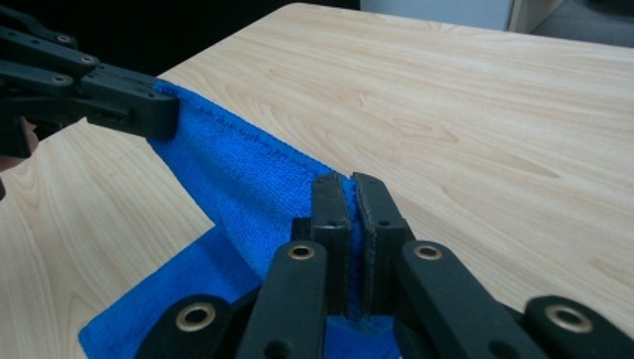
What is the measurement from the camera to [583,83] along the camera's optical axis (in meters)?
0.28

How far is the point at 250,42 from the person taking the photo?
1.604 feet

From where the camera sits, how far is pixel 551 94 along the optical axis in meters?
0.28

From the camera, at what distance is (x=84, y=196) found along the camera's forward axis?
315mm

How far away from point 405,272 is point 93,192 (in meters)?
0.34

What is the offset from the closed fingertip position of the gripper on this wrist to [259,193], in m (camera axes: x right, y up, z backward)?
(-0.029, 0.001, -0.005)

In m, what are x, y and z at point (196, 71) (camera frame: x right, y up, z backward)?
(-0.170, 0.153, -0.459)

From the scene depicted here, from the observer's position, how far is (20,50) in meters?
0.15

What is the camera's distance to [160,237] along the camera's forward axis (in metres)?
0.26

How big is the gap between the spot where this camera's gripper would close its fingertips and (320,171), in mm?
12

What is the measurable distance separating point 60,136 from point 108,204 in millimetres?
191

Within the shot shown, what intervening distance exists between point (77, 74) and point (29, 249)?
8.41 inches

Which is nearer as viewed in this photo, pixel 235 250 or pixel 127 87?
pixel 127 87

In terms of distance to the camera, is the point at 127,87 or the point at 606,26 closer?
the point at 127,87

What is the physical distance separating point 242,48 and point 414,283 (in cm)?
48.7

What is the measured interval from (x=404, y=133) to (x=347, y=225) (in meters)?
0.22

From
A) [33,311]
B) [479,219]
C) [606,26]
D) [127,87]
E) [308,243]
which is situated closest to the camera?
[308,243]

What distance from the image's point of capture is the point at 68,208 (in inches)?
12.08

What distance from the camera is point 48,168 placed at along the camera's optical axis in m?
0.36

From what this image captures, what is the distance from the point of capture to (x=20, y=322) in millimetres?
230

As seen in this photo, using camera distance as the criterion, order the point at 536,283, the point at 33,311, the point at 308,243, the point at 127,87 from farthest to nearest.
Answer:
the point at 33,311, the point at 536,283, the point at 127,87, the point at 308,243

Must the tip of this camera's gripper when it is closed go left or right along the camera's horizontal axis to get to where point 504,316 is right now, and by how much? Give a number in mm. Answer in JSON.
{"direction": "right", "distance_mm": 21}

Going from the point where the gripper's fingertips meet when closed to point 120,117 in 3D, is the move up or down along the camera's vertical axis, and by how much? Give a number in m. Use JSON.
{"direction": "up", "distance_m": 0.035}

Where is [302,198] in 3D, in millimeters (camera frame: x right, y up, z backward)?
(-5, -6, -110)

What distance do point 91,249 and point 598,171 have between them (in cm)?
38.1

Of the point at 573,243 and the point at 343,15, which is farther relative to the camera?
the point at 343,15

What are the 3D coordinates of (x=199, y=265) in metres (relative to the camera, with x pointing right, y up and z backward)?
(-0.080, -0.059, -0.222)
